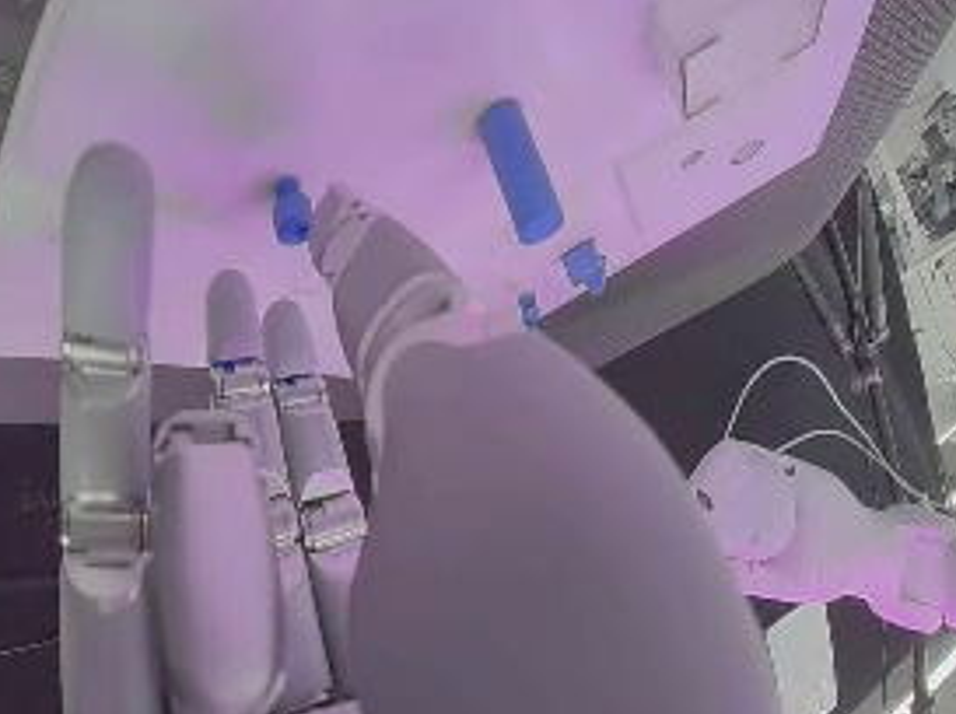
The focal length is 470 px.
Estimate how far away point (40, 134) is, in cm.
9.3
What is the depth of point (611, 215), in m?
0.255
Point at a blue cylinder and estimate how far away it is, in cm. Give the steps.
Position in the image: (513, 152)
Edges: (494, 103), (545, 237)
Apparent size = sqrt((545 - 494)**2 + (237 - 103)**2) = 143 px
Physical size ~ 4.1 cm
Depth = focal length * physical size / apparent size = 470 * 4.1 / 143 = 13.5 cm
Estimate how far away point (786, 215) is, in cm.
38.1
